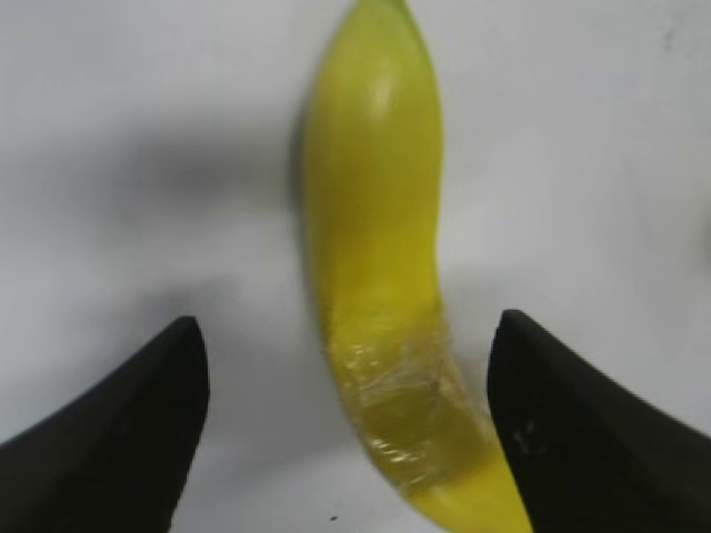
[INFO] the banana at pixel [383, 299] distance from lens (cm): 13.4
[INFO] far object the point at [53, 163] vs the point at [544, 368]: point at [53, 163]
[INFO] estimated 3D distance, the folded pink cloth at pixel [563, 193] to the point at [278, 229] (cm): not in view
